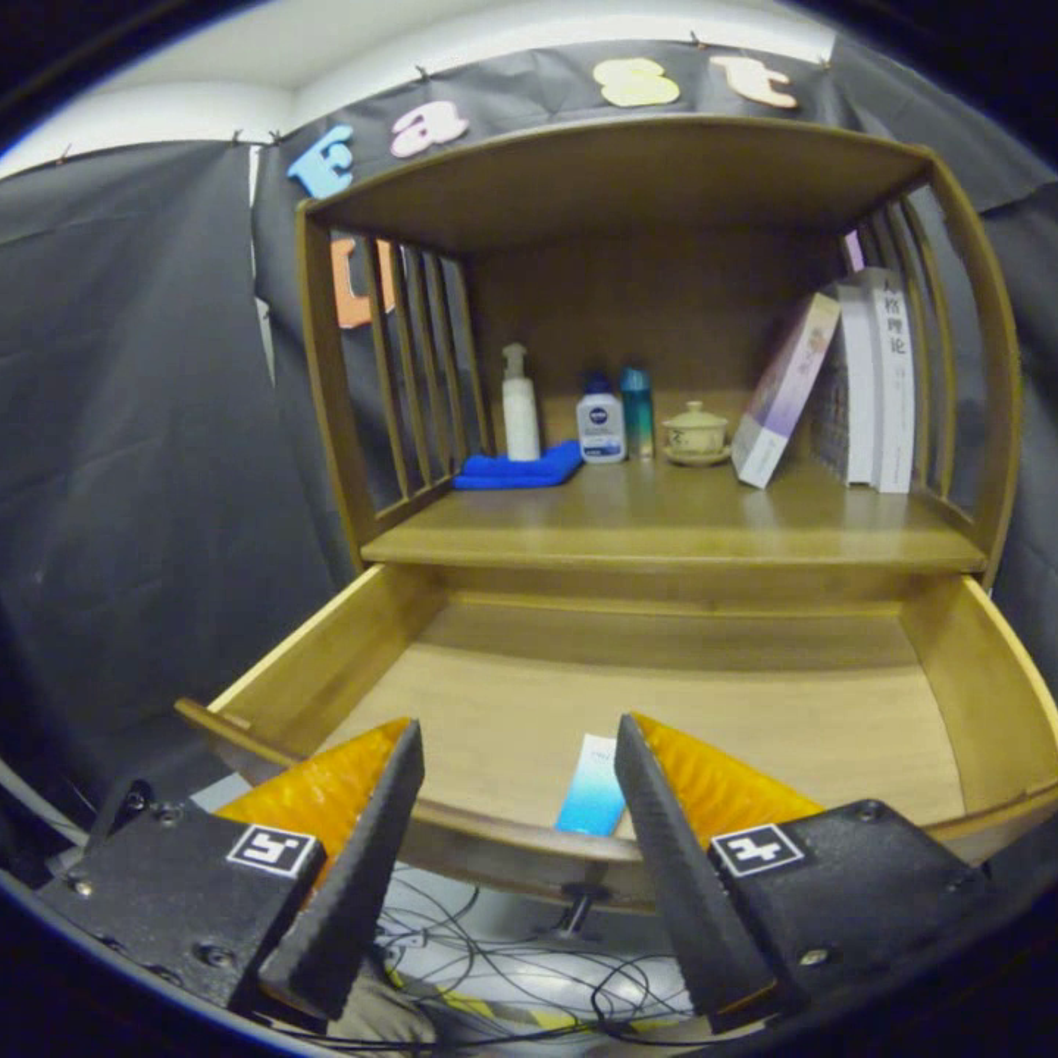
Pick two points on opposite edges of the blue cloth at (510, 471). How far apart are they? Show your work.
Real size ≈ 16.3 cm
Opposite edges: (455, 480), (581, 460)
Size in the image = √((581 − 455)² + (480 − 460)²) = 128 px
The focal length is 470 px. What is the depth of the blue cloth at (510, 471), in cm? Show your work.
Distance = focal length × real size / size in the image = 470 × 16.3 / 128 = 59.9 cm
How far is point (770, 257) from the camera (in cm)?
45.7
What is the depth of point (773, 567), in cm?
29.1
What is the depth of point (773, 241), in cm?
44.4
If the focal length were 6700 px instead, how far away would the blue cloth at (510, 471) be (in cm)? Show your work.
Distance = focal length × real size / size in the image = 6700 × 16.3 / 128 = 853.2 cm
